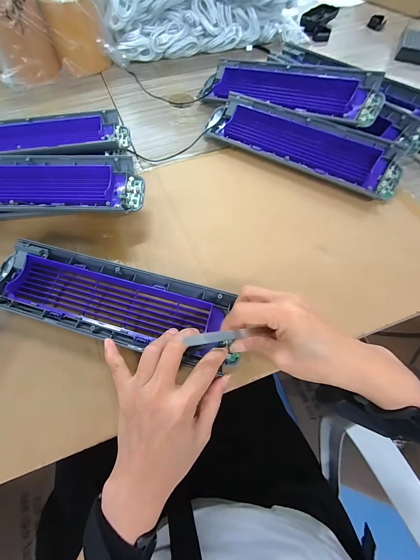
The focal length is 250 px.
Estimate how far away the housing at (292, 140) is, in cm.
38.0
